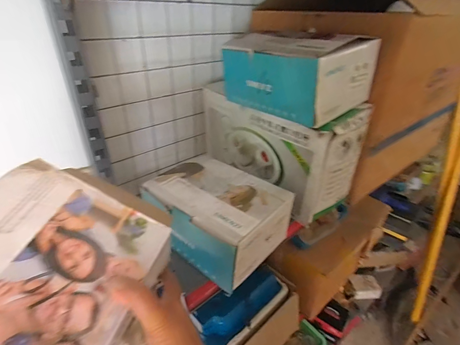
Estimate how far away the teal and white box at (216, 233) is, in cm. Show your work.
Opposite edges: (145, 181), (253, 271)
Physical span ~ 23.3 cm
Apparent span = sqrt((253 - 145)**2 + (271 - 181)**2) = 141 px
Focal length ~ 260 px
Distance = focal length * physical span / apparent span = 260 * 23.3 / 141 = 43.0 cm
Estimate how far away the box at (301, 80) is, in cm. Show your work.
Opposite edges: (223, 75), (372, 82)
Physical span ~ 25.1 cm
Apparent span = sqrt((372 - 223)**2 + (82 - 75)**2) = 149 px
Distance = focal length * physical span / apparent span = 260 * 25.1 / 149 = 43.8 cm
